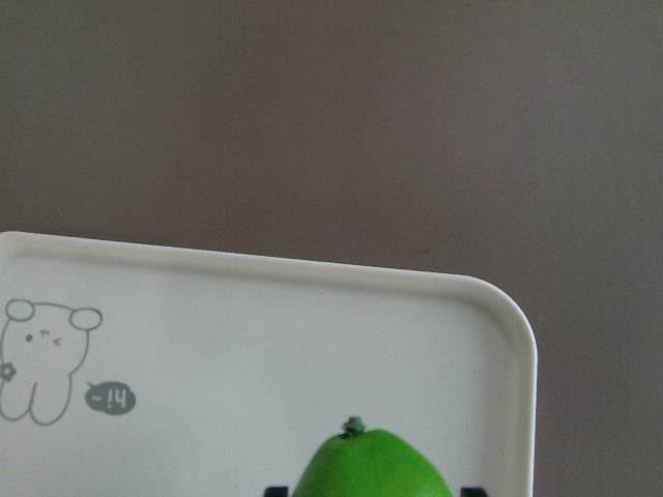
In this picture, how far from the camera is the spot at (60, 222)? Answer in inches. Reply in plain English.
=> Looking through the camera, the spot at (60, 222) is about 10.9 in away.
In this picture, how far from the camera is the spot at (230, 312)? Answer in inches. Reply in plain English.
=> Looking through the camera, the spot at (230, 312) is about 9.7 in away.
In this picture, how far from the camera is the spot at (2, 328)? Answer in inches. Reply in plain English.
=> Looking through the camera, the spot at (2, 328) is about 10.4 in away.
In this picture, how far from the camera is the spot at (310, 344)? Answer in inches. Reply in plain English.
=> Looking through the camera, the spot at (310, 344) is about 9.3 in away.
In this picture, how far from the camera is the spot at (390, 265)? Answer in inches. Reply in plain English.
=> Looking through the camera, the spot at (390, 265) is about 9.5 in away.
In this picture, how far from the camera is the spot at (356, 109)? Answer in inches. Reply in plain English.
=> Looking through the camera, the spot at (356, 109) is about 10.4 in away.
